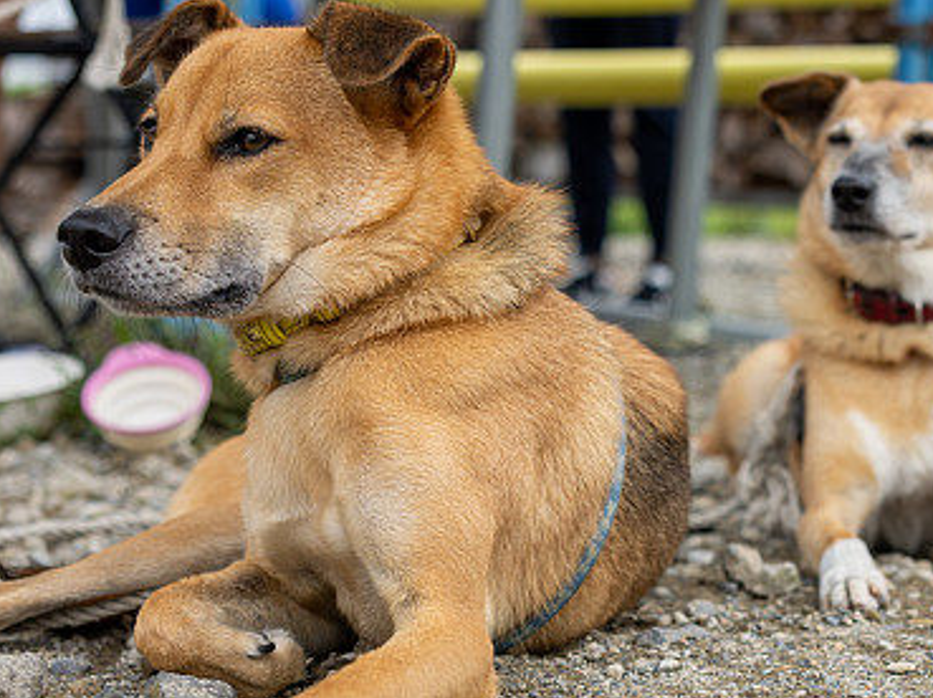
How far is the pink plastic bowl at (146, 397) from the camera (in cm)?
330.7
